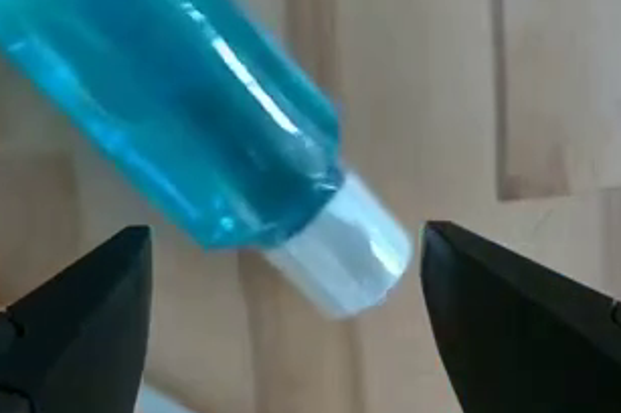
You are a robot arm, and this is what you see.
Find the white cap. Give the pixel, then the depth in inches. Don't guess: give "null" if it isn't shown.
(x=346, y=252), 5 in
